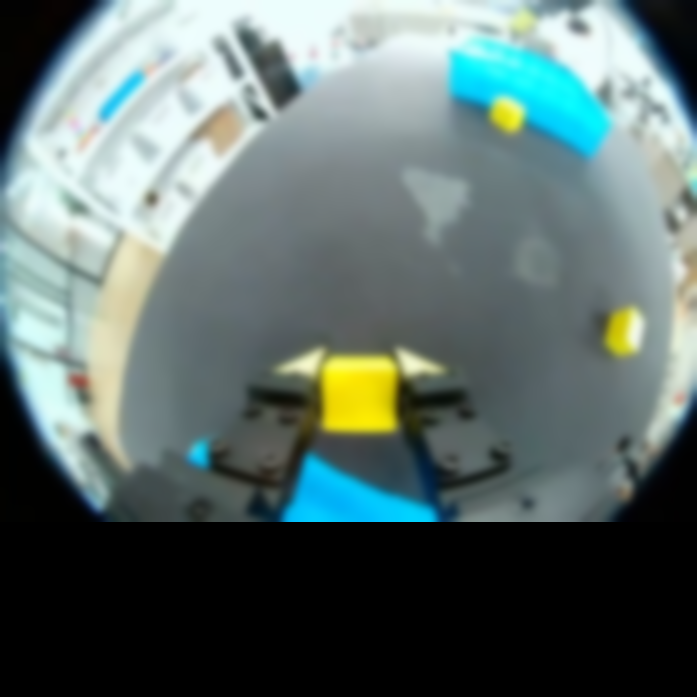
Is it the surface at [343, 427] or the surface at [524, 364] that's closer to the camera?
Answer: surface at [343, 427]
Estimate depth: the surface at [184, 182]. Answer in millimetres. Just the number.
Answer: 943
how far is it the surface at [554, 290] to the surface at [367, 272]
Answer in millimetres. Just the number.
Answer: 150
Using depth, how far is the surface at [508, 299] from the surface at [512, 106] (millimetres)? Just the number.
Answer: 215
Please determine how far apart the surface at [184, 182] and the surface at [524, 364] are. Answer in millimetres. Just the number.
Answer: 1468
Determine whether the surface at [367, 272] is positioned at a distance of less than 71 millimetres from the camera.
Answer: No
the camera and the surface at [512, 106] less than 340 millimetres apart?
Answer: Yes
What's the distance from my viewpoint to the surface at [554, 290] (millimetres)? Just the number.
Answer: 129
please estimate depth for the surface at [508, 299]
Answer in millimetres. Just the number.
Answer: 136
